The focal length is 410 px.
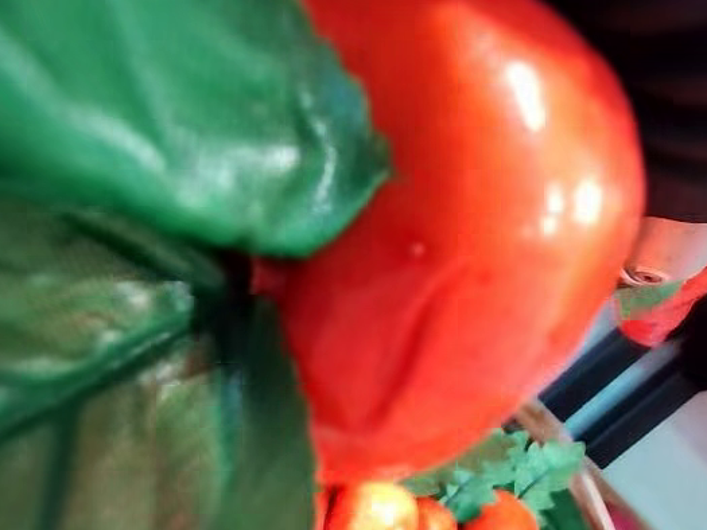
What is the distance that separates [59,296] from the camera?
51mm

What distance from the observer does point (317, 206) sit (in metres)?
0.061

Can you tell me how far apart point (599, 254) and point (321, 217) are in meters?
0.044

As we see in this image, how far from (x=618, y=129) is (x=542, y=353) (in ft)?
0.120

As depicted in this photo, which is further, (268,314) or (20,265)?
(268,314)

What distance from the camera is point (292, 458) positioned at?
6.9cm

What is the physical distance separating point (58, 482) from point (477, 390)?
58mm

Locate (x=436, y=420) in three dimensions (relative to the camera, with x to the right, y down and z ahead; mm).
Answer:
(14, 27, 68)

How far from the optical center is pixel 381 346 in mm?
65

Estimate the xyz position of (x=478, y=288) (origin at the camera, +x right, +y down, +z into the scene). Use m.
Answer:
(0.019, 0.004, 0.059)

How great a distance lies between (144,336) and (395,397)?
0.039 meters

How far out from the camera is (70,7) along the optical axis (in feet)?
0.142

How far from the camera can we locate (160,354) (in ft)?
0.189

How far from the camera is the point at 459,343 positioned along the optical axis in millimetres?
62

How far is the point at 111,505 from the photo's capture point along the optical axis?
0.053m

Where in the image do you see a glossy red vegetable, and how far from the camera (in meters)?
[478,225], 0.057 meters
